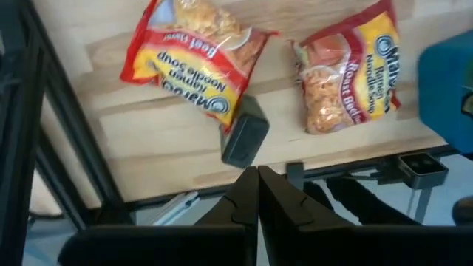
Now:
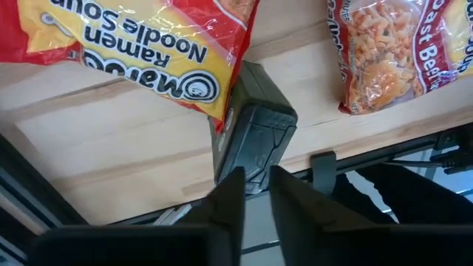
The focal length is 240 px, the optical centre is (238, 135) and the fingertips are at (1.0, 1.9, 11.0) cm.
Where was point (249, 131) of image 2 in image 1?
[241, 132]
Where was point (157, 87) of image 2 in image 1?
[196, 102]
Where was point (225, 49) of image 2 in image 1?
[235, 86]
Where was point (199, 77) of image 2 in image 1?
[219, 99]
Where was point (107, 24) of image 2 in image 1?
[180, 69]
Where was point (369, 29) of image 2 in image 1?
[314, 83]
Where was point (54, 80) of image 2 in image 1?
[132, 93]
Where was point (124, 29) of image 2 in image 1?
[188, 72]
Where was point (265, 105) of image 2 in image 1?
[252, 116]
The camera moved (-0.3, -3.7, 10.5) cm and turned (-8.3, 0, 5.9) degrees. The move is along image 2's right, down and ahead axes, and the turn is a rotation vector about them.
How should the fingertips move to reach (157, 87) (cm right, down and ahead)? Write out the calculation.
Same point in image 1: (196, 102)
Lens distortion: small
Corrected for the turn = (196, 102) rotated by (8.3, 0, -5.9) degrees = (190, 70)
Shift in x = 190 - 157 = 33 px
Pixels from centre = 190 - 238 = -48 px
Depth = (focal length * move right - pixels from centre * move ahead) / shift = (240 * (-0.3) - (-48) * 10.5) / 33 = (-72 - (-504)) / 33 = 432 / 33 = 13.1 cm
Right of the camera = (x - centre x) * depth / focal length = (157 - 238) * 13.1 / 240 = -4.4 cm
Down from the camera = (y - centre y) * depth / focal length = (87 - 135) * 13.1 / 240 = -2.6 cm
Offset = (right, down, depth) - fingertips = (-4.4, -2.6, 13.1) - (1.0, 1.9, 11.0) = (-5.4, -4.5, 2.1) cm
Between the fingers? no
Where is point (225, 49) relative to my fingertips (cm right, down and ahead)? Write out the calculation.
Same point in image 1: (235, 86)
Lens distortion: small
Corrected for the turn = (235, 86) rotated by (8.3, 0, -5.9) degrees = (228, 49)
Shift in x = 228 - 225 = 3 px, too small to triangulate
Estimated depth: about 12.4 cm
Right of the camera = (x - centre x) * depth / focal length = (225 - 238) * 12.4 / 240 = -0.7 cm
Down from the camera = (y - centre y) * depth / focal length = (49 - 135) * 12.4 / 240 = -4.4 cm
Offset = (right, down, depth) - fingertips = (-0.7, -4.4, 12.4) - (1.0, 1.9, 11.0) = (-1.7, -6.3, 1.4) cm
Between the fingers? no
